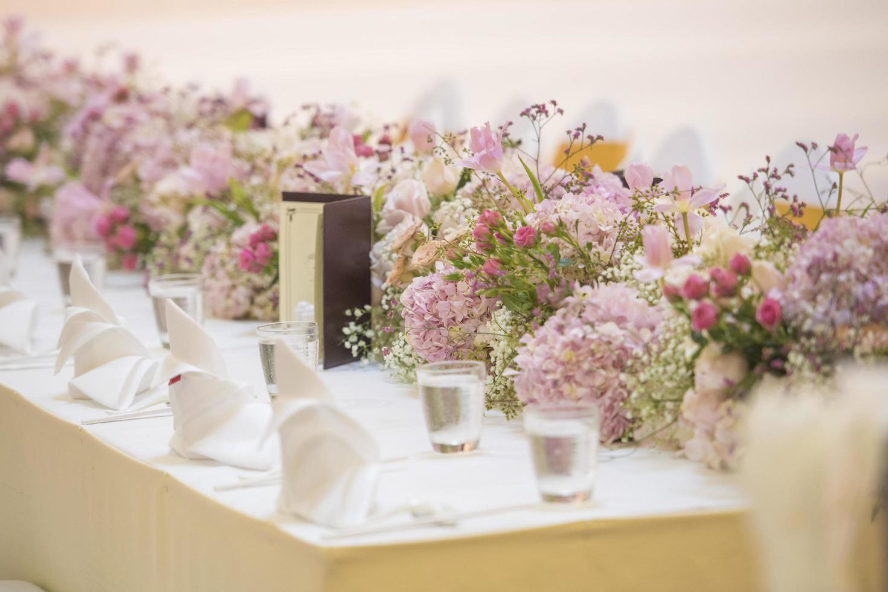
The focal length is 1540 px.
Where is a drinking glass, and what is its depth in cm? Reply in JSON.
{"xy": [563, 449], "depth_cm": 135.9}
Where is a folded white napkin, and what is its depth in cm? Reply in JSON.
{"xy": [319, 450], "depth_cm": 139.4}
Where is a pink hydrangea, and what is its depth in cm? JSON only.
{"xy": [588, 353], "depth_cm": 155.9}
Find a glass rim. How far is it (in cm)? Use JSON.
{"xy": [452, 366], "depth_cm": 152.0}
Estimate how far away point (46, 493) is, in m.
1.850
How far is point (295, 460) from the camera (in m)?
1.395
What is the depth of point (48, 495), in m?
1.844
